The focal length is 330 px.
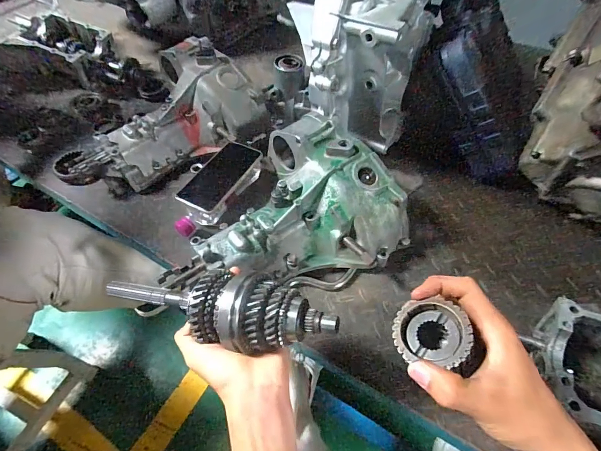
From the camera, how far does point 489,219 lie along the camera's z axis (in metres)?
0.623

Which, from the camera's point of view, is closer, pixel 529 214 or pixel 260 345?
pixel 260 345

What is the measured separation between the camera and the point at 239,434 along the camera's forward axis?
0.299m

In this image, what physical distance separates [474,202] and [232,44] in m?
0.768

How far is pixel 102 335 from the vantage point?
1.149m

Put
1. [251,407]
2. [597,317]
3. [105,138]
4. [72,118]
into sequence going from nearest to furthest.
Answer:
[251,407]
[597,317]
[105,138]
[72,118]

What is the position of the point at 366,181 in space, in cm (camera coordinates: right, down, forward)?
(10.1, -6.6, 50.7)

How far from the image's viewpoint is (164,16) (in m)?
0.857

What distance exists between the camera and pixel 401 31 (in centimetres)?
46.4

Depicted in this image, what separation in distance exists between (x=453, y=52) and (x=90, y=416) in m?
1.358

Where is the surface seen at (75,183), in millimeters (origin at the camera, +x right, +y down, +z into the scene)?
(-443, -83, 658)

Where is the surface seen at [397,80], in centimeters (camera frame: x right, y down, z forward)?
(16.6, -25.0, 57.7)

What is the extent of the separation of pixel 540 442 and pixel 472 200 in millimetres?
468

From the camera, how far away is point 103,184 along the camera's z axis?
648 millimetres

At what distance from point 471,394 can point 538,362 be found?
279mm

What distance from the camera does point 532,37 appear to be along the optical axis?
0.750 meters

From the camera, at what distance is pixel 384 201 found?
515 millimetres

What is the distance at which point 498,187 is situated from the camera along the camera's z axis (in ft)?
2.034

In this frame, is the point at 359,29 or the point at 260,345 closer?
the point at 260,345

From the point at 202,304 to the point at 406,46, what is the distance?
474 mm

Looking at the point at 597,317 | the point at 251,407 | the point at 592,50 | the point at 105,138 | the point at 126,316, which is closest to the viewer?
the point at 251,407

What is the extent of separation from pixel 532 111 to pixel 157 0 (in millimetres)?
876

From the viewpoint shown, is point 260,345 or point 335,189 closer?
point 260,345
